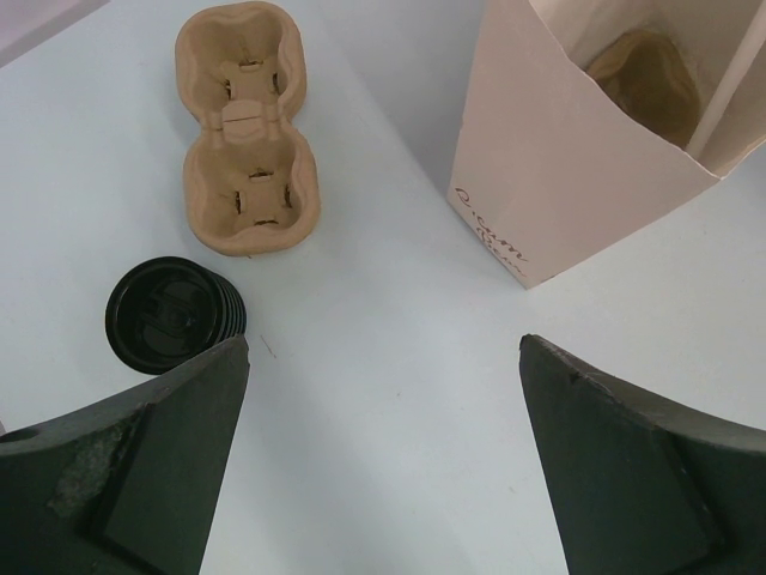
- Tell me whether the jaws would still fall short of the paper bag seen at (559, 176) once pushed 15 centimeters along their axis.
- no
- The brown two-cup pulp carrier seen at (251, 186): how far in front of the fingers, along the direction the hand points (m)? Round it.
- 0.25 meters
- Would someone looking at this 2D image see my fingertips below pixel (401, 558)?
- no
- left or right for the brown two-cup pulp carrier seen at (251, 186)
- left
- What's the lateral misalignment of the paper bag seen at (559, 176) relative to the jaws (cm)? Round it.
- right 9 centimeters
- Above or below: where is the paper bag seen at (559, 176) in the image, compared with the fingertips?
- above
